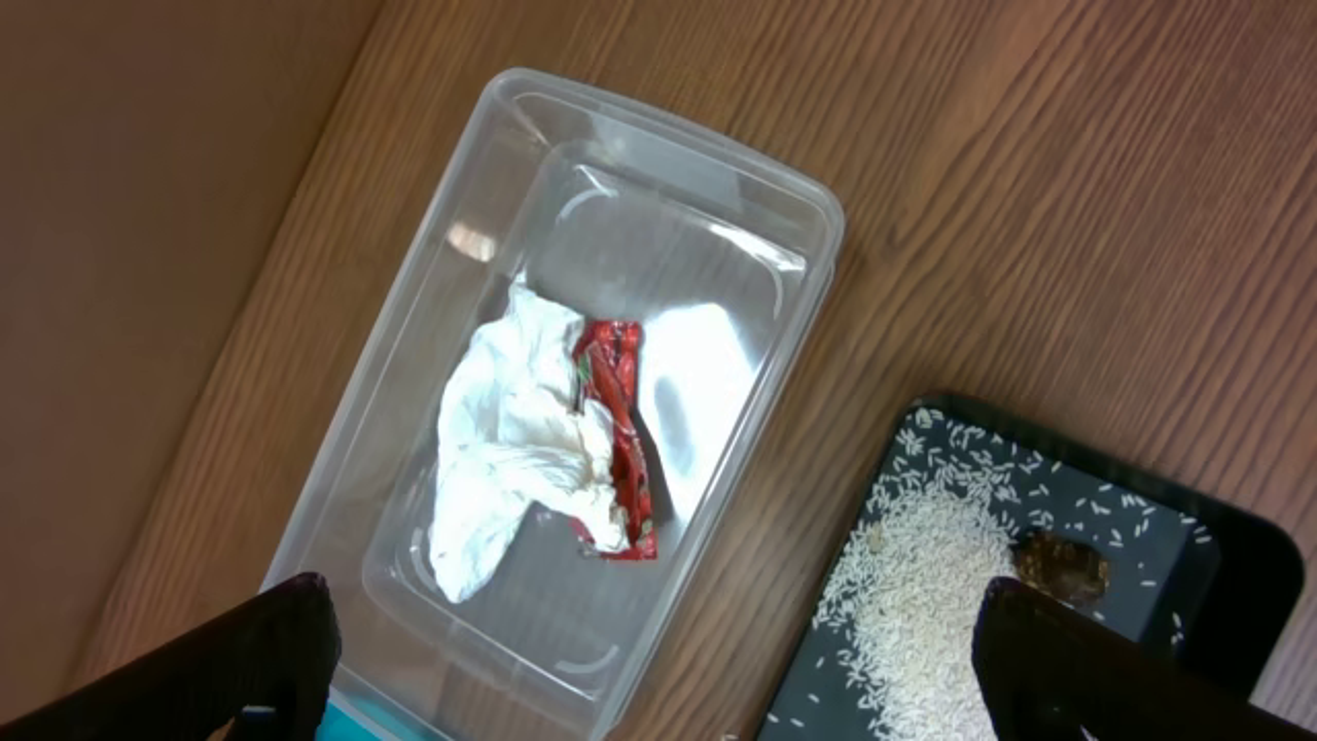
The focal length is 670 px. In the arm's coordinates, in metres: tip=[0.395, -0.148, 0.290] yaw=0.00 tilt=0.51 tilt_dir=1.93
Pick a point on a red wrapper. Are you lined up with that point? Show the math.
Red wrapper: at (606, 353)
Going straight down, the gripper lands at: (755, 451)
Gap right in the image ≈ -0.084 m
Gap up in the image ≈ 0.057 m
Image right, in the arm's axes = (cos(yaw), sin(yaw)) = (cos(0.00), sin(0.00)) = (1.000, 0.000)
Image up, in the arm's axes = (-sin(yaw), cos(yaw)) = (0.000, 1.000)
Move = gap right · image right + gap up · image up = -0.084 · (1.000, 0.000) + 0.057 · (0.000, 1.000) = (-0.084, 0.057) m
New position = tip + move = (0.395, -0.148) + (-0.084, 0.057) = (0.311, -0.091) m
Distance to move = √((-0.084)² + 0.057²) = 0.102 m
Lined up (within 0.02 m)? 0.102 ≥ 0.02, so no
